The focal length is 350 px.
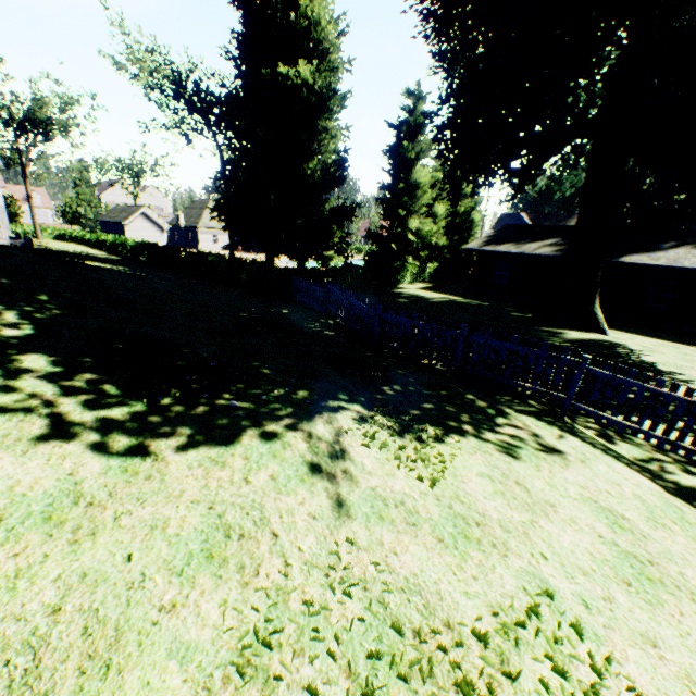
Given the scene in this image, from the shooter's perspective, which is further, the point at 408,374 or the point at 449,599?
the point at 408,374

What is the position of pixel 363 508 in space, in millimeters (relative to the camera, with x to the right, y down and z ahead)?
(164, 1672, 3627)

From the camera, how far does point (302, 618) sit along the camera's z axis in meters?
2.52

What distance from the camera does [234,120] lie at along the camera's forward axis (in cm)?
2931

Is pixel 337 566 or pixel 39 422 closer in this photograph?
pixel 337 566

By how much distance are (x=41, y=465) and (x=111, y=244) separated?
1853 inches

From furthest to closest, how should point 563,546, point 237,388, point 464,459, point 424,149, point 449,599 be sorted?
point 424,149 > point 237,388 > point 464,459 > point 563,546 > point 449,599

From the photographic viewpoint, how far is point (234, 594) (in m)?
2.55

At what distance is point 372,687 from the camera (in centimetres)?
223

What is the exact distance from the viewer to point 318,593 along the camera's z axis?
8.86 feet

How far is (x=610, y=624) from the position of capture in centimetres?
300

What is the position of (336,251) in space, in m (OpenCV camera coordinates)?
(-1.04, -8.73, 31.58)

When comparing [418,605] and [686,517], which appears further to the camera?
[686,517]

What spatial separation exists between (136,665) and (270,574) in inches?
36.6

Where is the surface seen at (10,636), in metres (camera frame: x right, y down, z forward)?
(-2.04, 1.75, 2.11)

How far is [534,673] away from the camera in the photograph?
2.50 meters

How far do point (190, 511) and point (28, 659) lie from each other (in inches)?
49.7

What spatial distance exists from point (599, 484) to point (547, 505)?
4.28 ft

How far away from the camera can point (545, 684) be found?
2.41 m

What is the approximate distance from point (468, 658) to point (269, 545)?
169 cm

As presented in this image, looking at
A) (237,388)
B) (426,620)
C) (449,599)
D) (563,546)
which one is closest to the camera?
(426,620)

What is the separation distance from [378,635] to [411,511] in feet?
4.42

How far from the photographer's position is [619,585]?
11.4 ft
